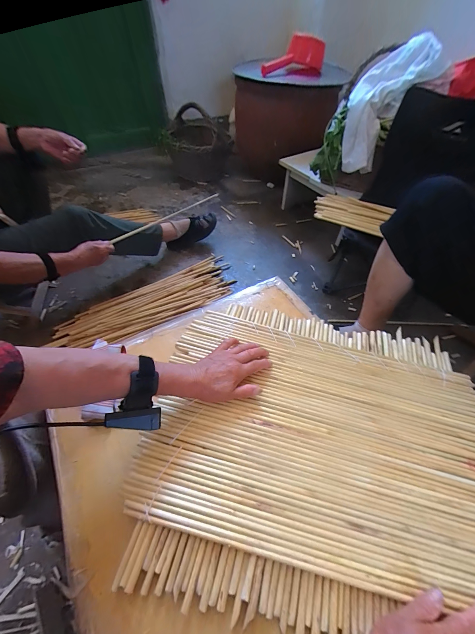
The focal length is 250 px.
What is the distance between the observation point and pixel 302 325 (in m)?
0.528

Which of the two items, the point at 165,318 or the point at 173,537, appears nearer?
the point at 173,537

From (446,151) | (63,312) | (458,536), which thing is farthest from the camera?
(63,312)

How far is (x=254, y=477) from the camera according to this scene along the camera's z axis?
0.351m

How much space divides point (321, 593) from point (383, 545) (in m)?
0.097

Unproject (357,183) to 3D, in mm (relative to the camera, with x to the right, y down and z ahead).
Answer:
(411, -449, 838)

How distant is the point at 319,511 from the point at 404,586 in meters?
0.117

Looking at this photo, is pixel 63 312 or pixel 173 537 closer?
pixel 173 537

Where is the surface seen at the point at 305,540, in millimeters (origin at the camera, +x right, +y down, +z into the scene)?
(89, 292, 307)

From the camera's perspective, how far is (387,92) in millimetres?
672

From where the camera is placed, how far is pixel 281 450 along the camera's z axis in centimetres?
37.4

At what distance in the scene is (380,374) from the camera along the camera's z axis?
44.5 cm

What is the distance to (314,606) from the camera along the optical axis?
0.915 feet

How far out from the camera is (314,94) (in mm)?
1082

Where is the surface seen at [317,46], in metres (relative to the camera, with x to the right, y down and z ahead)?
(0.287, -0.955, 0.899)

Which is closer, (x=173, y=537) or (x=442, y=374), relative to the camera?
(x=173, y=537)

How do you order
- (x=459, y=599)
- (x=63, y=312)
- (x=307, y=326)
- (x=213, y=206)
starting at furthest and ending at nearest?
1. (x=213, y=206)
2. (x=63, y=312)
3. (x=307, y=326)
4. (x=459, y=599)

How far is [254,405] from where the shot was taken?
0.411 metres

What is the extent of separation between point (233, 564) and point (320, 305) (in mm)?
739

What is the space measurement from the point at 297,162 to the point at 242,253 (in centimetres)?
45.4

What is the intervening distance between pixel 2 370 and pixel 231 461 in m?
0.299

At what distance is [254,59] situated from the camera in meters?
1.074

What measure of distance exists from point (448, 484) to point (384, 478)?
0.300 feet
